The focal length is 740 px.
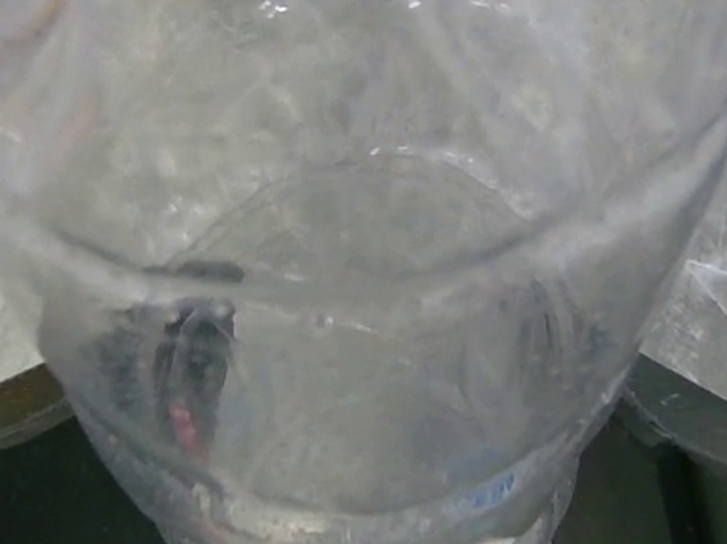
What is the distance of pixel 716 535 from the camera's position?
0.063m

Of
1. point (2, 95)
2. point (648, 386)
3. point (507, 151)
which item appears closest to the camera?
point (648, 386)

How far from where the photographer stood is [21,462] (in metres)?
0.079

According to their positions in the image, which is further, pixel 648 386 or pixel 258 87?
pixel 258 87

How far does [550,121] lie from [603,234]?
0.149 feet

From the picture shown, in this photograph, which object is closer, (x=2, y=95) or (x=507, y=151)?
(x=507, y=151)

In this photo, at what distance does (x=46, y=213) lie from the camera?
0.910 feet

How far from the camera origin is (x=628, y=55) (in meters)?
0.271

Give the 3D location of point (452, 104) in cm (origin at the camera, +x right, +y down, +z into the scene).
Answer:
(3.3, -6.1, 26.4)

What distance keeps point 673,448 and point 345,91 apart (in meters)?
0.214

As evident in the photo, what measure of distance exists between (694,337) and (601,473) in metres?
0.191

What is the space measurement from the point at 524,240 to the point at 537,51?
73mm

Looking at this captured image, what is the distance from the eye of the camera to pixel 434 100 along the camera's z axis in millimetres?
264

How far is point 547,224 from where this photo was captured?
0.843 feet

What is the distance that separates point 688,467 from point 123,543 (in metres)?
0.077

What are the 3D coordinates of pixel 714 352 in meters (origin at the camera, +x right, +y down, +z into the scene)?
(0.126, 0.029, 0.260)

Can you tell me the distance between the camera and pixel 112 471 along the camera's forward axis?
0.331 feet

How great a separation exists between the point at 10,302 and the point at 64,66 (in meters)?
0.093

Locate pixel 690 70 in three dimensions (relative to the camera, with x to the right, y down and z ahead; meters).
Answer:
(0.129, -0.079, 0.278)

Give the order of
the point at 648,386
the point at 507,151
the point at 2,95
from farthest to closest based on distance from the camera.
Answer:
1. the point at 2,95
2. the point at 507,151
3. the point at 648,386

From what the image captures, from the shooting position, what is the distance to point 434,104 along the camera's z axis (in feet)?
0.865

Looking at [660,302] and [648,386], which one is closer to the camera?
[648,386]

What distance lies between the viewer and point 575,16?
270mm
